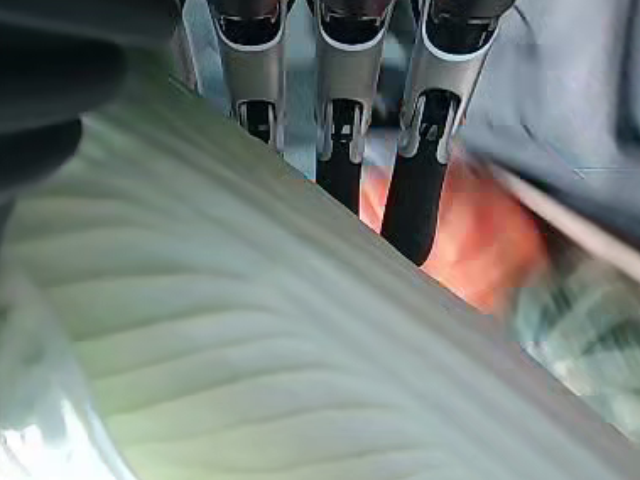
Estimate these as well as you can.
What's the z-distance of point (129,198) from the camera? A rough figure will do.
About 3 in.
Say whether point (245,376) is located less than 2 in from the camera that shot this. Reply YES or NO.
NO
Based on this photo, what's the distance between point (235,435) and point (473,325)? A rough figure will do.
Looks like 2 in.
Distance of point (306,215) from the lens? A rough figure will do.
The camera is 4 in from point (306,215).
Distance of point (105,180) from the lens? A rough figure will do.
Its depth is about 3 in.
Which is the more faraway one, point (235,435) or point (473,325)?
It would be point (473,325).
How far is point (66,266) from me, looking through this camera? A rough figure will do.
Looks like 3 in.
